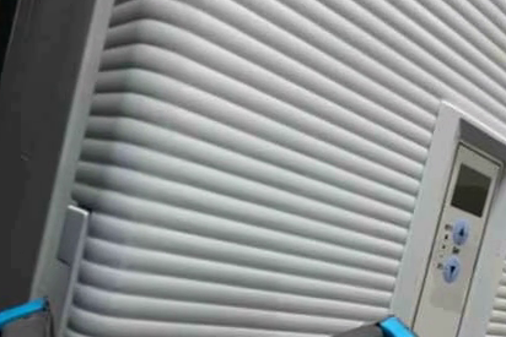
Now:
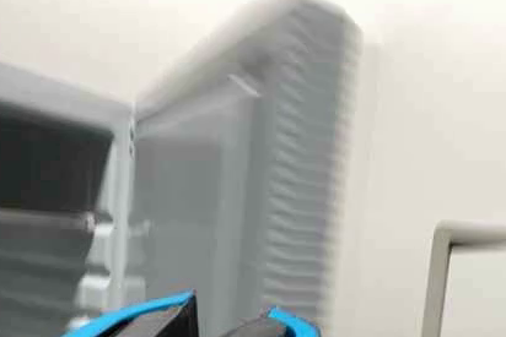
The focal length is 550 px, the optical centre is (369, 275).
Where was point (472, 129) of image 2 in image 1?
out of view
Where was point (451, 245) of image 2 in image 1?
out of view
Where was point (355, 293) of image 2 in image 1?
out of view
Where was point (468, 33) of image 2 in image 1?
out of view
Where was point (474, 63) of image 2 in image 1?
out of view
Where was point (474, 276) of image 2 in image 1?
out of view
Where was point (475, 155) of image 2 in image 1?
out of view
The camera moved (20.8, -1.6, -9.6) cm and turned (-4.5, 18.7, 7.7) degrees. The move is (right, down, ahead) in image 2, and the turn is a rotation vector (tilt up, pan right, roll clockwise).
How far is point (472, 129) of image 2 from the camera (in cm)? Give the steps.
In image 1: out of view, so can't triangulate
Estimated depth ≈ 96.7 cm
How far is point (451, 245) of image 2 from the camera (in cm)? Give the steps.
In image 1: out of view, so can't triangulate
Estimated depth ≈ 65.6 cm
